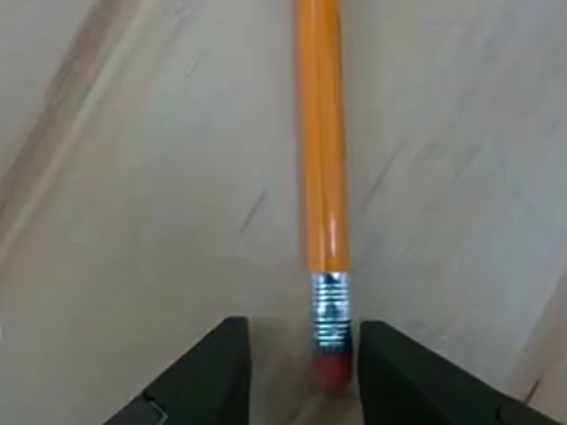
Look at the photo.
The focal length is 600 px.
> Depth to the point at (28, 333), please. [inches] Just the number.
3.7
> How distant is the point at (351, 353) from the point at (60, 157) in inches? Just the number.
2.3
> Taking 10 in as the threshold, is the point at (399, 89) beyond it from the camera?
No.
> Is the point at (48, 340) in excess of 7 in from the lens?
No.
> How far into the scene is the point at (529, 246), counting from the camera in inches? Just the number.
4.3
> From the camera, how far is the point at (60, 157) in inches? Just the number.
3.8
> I want to know how far the point at (48, 340) is from the point at (529, 246). [inches] Just the number.
3.3
